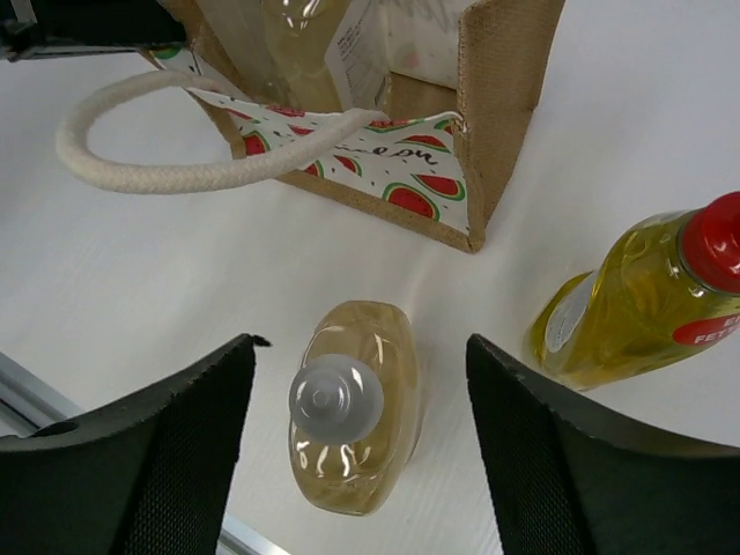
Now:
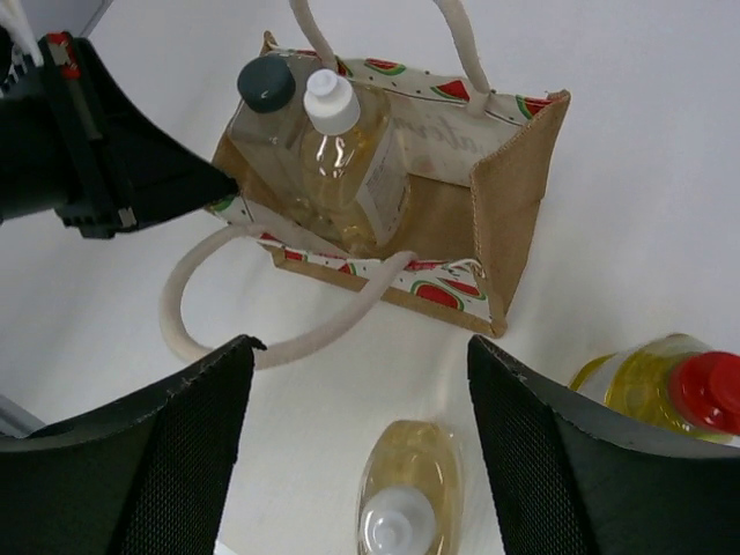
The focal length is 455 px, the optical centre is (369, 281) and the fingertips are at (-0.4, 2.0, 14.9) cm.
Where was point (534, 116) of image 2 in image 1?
out of view
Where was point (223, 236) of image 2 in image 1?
[160, 78]
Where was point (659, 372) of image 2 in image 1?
[669, 233]
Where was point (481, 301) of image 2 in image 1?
[459, 202]
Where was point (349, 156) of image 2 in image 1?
[320, 4]
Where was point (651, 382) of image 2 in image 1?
[658, 248]
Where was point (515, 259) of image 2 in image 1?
[500, 166]
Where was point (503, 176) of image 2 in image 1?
[498, 41]
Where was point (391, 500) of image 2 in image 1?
[332, 362]
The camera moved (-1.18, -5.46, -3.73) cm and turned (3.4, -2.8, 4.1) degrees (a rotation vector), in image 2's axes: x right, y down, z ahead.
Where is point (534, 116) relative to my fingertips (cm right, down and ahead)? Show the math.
In image 1: out of view, so can't triangulate
Depth: about 25.7 cm
Right of the camera = (x - centre x) * depth / focal length = (534 - 369) * 25.7 / 455 = 9.3 cm
Down from the camera = (y - centre y) * depth / focal length = (116 - 281) * 25.7 / 455 = -9.3 cm
From the fingertips = (right, down, depth) - fingertips = (9.3, -9.3, 25.7) - (-0.4, 2.0, 14.9) = (9.7, -11.3, 10.8) cm
Between the fingers? no
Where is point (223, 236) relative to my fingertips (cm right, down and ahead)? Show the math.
In image 1: (160, 78)
Lens distortion: small
Corrected for the turn = (160, 78) rotated by (-3.4, 2.8, -4.1) degrees = (178, 127)
Shift in y = 127 - 236 = -109 px
Pixels from centre = 127 - 281 = -154 px
Depth = (focal length * move down - pixels from centre * move ahead) / shift = (455 * (-5.46) - (-154) * (-3.73)) / (-109) = (-2484.3 - 574.42) / (-109) = -3058.72 / (-109) = 28.1 cm
Right of the camera = (x - centre x) * depth / focal length = (223 - 369) * 28.1 / 455 = -9.0 cm
Down from the camera = (y - centre y) * depth / focal length = (236 - 281) * 28.1 / 455 = -2.8 cm
From the fingertips = (right, down, depth) - fingertips = (-9.0, -2.8, 28.1) - (-0.4, 2.0, 14.9) = (-8.6, -4.8, 13.2) cm
Between the fingers? no
